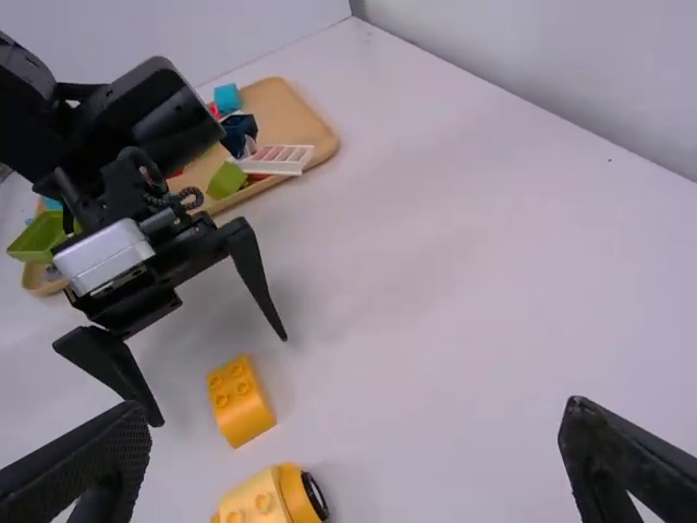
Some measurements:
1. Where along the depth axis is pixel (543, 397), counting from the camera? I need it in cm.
25.3 centimeters
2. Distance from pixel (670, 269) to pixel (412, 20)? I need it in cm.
53.7 centimeters
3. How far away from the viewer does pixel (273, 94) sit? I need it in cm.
63.0 centimeters
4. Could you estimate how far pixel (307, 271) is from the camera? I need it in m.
0.372 meters
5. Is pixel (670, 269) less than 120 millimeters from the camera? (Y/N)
N
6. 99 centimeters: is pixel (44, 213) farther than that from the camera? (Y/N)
N
